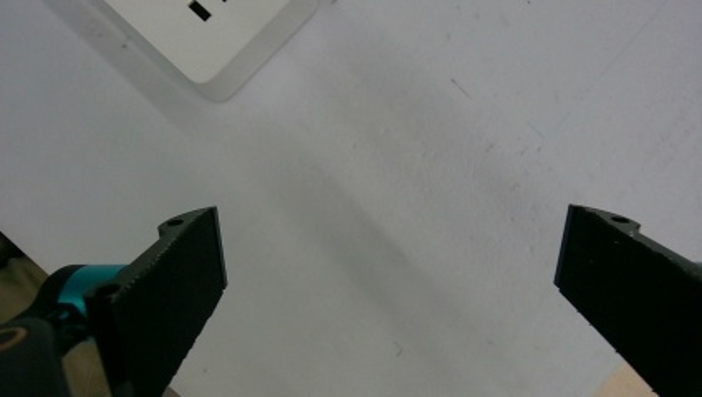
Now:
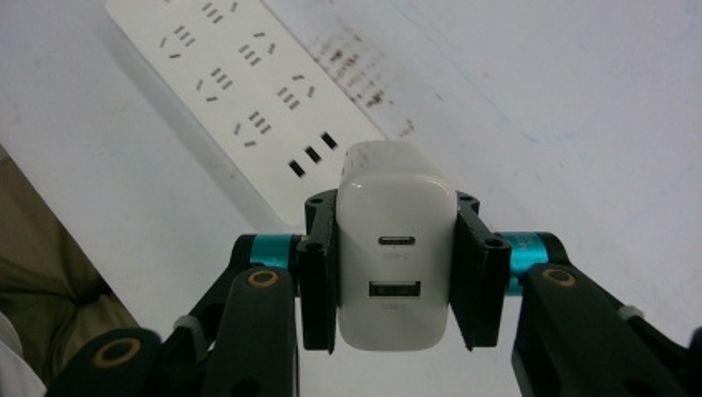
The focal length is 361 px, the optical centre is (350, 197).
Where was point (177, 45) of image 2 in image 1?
out of view
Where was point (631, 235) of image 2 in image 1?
[612, 77]
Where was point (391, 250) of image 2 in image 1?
out of view
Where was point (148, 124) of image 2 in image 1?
out of view
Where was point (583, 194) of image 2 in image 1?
[556, 34]
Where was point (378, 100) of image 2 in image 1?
out of view
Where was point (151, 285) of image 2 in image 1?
[28, 196]
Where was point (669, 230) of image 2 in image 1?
[653, 68]
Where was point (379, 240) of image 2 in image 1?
out of view
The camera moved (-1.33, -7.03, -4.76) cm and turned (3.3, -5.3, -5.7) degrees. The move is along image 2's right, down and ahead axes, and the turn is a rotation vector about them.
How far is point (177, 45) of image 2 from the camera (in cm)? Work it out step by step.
In image 1: out of view, so can't triangulate
Estimated depth ≈ 25.0 cm
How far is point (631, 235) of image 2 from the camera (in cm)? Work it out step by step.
In image 1: (612, 77)
Lens distortion: small
Corrected for the turn = (612, 77) rotated by (-3.3, 5.3, 5.7) degrees = (673, 121)
Disparity in y = 121 - 235 = -114 px
Pixels from centre = 121 - 197 = -76 px
Depth = (focal length × move down - pixels from centre × move ahead) / disparity = (361 × (-7.03) - (-76) × (-4.76)) / (-114) = (-2537.83 - 361.76) / (-114) = -2899.59 / (-114) = 25.4 cm
